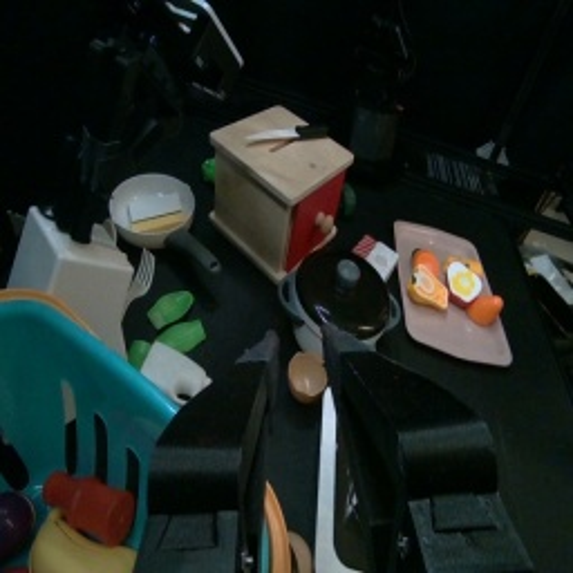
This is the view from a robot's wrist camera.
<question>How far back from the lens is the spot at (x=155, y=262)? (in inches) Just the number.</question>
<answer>19.7</answer>
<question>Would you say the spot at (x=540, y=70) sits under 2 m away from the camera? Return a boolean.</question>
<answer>True</answer>
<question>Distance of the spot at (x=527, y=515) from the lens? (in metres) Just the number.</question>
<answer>0.373</answer>
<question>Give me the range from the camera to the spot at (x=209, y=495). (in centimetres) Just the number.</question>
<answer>6.9</answer>
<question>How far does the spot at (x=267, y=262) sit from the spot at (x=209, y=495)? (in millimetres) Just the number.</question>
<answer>454</answer>
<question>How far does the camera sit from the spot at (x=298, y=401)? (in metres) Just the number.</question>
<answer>0.402</answer>
